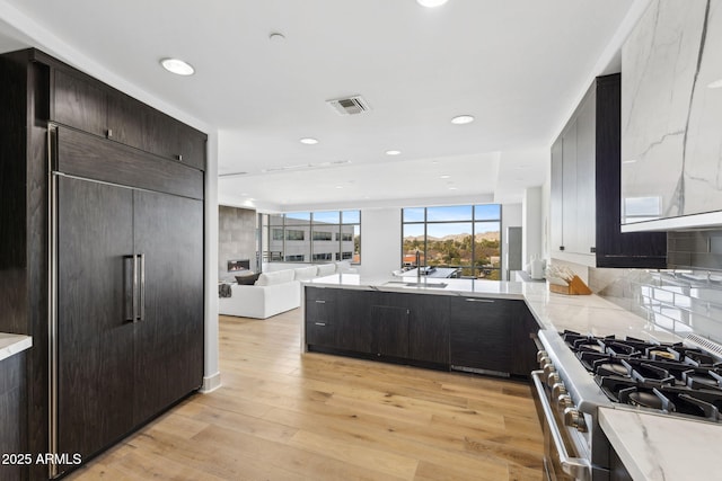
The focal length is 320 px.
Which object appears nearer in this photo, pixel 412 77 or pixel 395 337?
pixel 412 77

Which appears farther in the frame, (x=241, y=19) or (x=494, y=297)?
(x=494, y=297)

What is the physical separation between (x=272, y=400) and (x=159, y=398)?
0.85m

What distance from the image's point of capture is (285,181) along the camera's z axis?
255 inches

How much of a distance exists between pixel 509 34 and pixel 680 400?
1.62m

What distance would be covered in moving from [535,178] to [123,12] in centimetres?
516

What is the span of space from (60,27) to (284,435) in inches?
105

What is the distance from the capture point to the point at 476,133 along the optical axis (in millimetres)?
3020

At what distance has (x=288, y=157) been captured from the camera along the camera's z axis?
3848 millimetres

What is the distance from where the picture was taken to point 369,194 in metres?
8.25

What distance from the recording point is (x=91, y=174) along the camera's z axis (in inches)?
75.2

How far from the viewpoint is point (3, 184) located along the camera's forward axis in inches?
66.6

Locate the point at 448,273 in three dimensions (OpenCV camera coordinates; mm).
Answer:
(1806, 676, 6711)

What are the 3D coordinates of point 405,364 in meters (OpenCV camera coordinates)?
(0.49, 1.37, 3.59)

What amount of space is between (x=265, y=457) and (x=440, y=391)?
5.31 feet

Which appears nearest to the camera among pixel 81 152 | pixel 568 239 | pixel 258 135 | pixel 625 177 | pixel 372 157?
pixel 625 177

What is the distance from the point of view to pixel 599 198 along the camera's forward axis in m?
1.69

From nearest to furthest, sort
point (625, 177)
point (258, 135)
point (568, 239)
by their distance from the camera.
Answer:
point (625, 177)
point (568, 239)
point (258, 135)

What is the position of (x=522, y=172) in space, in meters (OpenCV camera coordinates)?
(2.32, -0.97, 4.66)

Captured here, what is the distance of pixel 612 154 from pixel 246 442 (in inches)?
110

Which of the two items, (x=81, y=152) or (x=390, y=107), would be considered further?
(x=390, y=107)

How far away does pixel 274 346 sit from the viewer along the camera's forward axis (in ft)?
13.8

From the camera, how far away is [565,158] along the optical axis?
2.40 m
